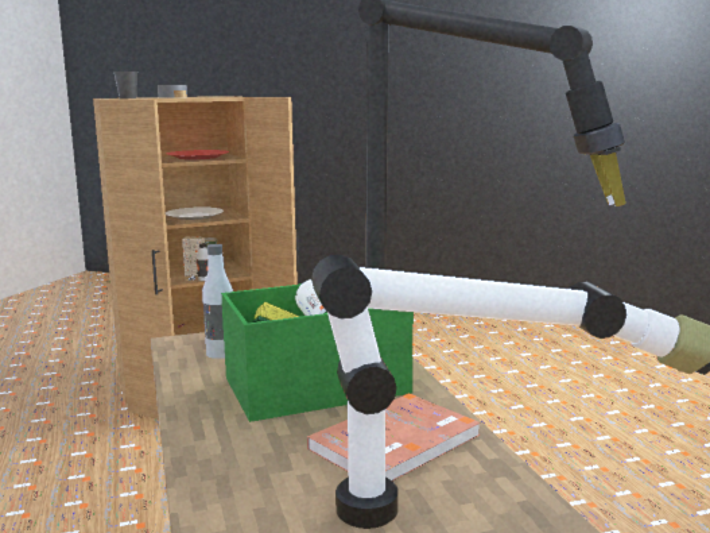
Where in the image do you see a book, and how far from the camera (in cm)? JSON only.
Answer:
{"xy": [406, 436], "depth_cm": 110.6}

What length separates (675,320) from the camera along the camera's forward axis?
99.6cm

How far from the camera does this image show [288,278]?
278.9 cm

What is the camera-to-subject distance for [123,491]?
2.300 m

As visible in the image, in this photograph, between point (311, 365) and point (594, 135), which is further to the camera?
point (311, 365)

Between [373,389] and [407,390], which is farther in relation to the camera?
[407,390]

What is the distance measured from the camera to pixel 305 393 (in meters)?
1.233

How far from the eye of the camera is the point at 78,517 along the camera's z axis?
85.34 inches

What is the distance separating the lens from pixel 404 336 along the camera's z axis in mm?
1278

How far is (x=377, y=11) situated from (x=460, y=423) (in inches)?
29.59

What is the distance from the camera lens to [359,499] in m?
0.917

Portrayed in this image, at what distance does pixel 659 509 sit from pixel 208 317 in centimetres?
152.6

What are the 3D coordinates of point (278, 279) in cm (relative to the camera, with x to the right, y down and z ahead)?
(-30.2, 5.3, 283.9)

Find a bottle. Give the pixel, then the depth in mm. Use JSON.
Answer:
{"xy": [213, 302], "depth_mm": 1461}

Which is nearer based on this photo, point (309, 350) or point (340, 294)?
point (340, 294)

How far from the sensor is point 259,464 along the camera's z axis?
3.520ft

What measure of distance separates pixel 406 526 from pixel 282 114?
77.36 inches

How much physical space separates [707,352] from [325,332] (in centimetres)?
58.1

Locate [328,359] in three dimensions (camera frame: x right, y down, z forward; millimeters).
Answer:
(-46, 159, 1234)
